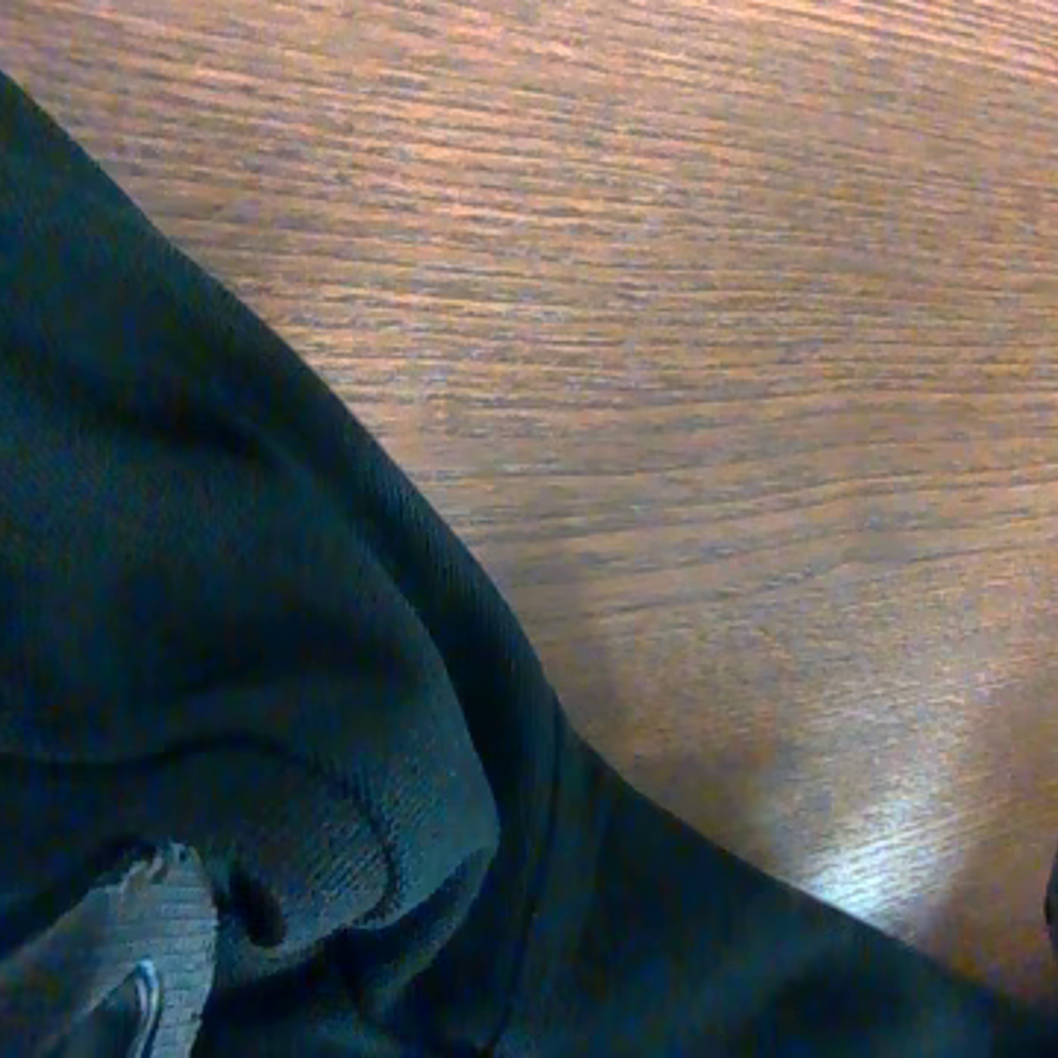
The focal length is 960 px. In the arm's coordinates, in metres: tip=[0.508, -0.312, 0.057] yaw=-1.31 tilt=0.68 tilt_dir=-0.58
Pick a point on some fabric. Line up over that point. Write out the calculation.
Fabric: pixel (101, 618)
Going straight down, the gripper lands at: (480, 771)
Error right in the picture ≈ -0.045 m
Error up in the picture ≈ 0.022 m
Picture right, in the arm's axes = (cos(yaw), sin(yaw)) = (cos(-1.31), sin(-1.31)) = (0.258, -0.966)
Picture up, in the arm's axes = (-sin(yaw), cos(yaw)) = (0.966, 0.258)
Move = error right * picture right + error up * picture up = -0.045 * (0.258, -0.966) + 0.022 * (0.966, 0.258) = (0.010, 0.049) m
Target = tip + move = (0.508, -0.312) + (0.010, 0.049) = (0.518, -0.263) m
Length of the move = sqrt(0.010^2 + 0.049^2) = 0.050 m
Lined up before moving (within 0.02 m)? 0.050 >= 0.02, so no
